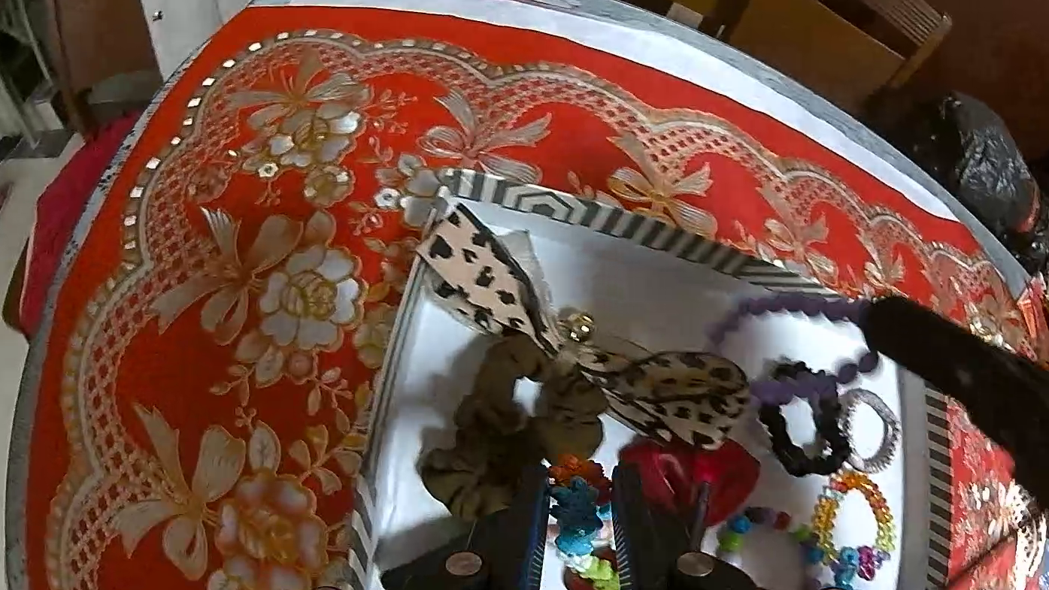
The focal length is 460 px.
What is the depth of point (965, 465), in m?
0.298
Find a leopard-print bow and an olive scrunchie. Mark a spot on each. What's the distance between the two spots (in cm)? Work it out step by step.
Leopard-print bow: pixel (688, 397), depth: about 16.9 cm
Olive scrunchie: pixel (471, 478), depth: about 16.1 cm
Difference in the image plane: about 8.5 cm
Depth difference = 16.9 - 16.1 = 0.8 cm
Distance = sqrt(difference in the image plane^2 + depth difference^2) = sqrt(8.5^2 + 0.8^2) = 8.5 cm
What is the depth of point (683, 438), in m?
0.188
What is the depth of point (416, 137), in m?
0.217
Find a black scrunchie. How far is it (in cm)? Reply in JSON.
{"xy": [826, 417], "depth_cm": 23.6}
